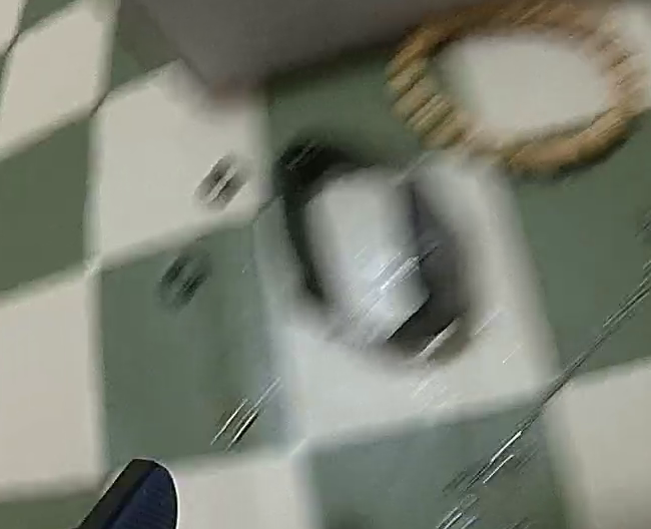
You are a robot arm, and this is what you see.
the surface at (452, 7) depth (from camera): 20.3 cm
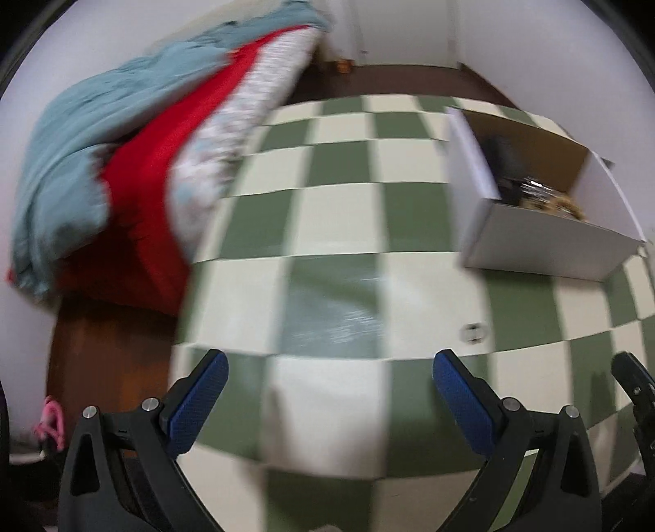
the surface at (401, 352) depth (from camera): 15.3 cm
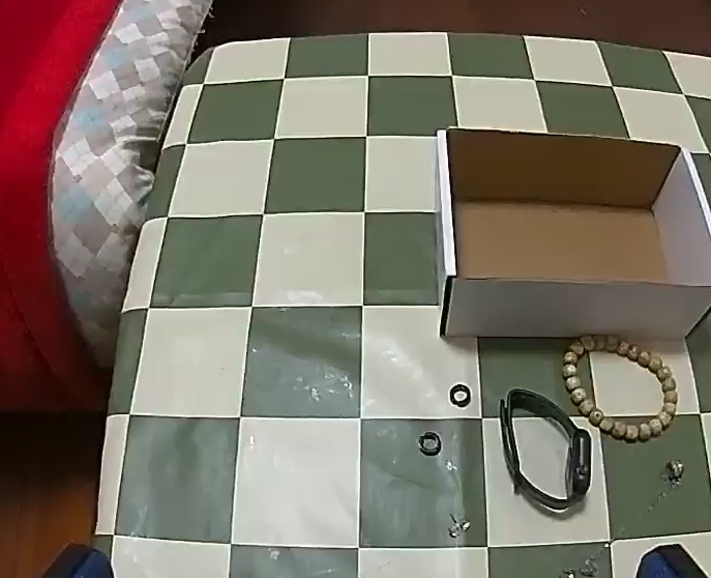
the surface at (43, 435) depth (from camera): 86.4 cm
